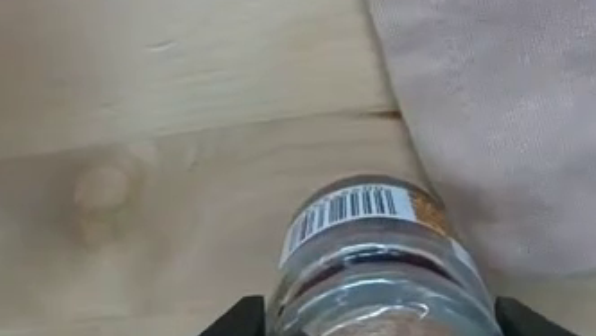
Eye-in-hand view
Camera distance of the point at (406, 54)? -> 12.0 centimetres.
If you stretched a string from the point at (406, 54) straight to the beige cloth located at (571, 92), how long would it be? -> 3.3 centimetres.
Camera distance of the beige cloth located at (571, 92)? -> 11.5 centimetres.
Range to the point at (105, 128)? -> 13.9 centimetres.
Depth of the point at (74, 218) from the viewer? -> 14.9 centimetres.
